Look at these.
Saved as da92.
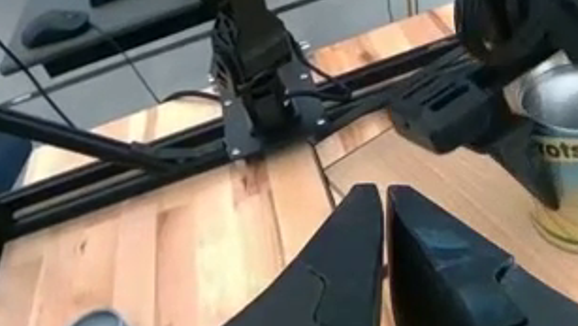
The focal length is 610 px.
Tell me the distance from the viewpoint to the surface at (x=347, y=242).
About 8.1 centimetres
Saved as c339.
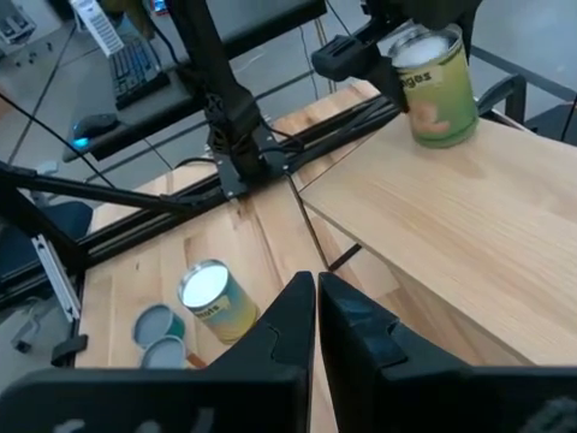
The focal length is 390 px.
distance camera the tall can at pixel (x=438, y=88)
About 36.2 centimetres
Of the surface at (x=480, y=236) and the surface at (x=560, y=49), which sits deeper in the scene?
The surface at (x=560, y=49)
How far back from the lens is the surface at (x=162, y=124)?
About 93.4 centimetres
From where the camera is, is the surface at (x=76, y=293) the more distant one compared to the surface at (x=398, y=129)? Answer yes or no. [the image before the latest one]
Yes
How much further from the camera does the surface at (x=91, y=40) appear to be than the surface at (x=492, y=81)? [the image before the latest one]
About 70.3 centimetres
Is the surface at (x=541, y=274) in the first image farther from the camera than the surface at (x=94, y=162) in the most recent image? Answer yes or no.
No
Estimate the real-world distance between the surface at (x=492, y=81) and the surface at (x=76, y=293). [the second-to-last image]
About 53.7 centimetres
